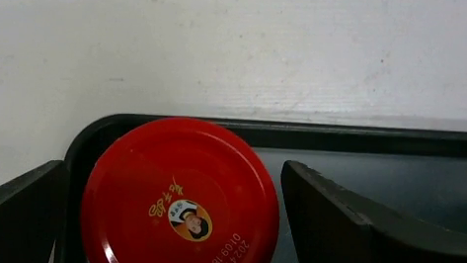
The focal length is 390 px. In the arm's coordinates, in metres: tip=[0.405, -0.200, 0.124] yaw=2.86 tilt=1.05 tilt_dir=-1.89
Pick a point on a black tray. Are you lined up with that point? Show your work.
Black tray: pixel (456, 190)
Spot straight below the gripper: (173, 170)
Offset right in the picture ≈ 0.200 m
Offset up in the picture ≈ -0.009 m
Picture right, in the arm's axes = (cos(yaw), sin(yaw)) = (cos(2.86), sin(2.86)) = (-0.961, 0.278)
Picture up, in the arm's axes = (-sin(yaw), cos(yaw)) = (-0.278, -0.961)
Move = offset right * picture right + offset up * picture up = 0.200 * (-0.961, 0.278) + (-0.009) * (-0.278, -0.961) = (-0.190, 0.064) m
Target = tip + move = (0.405, -0.200) + (-0.190, 0.064) = (0.215, -0.136) m
Distance to move = sqrt((-0.190)^2 + 0.064^2) = 0.200 m
Lined up (within 0.02 m)? 0.200 >= 0.02, so no
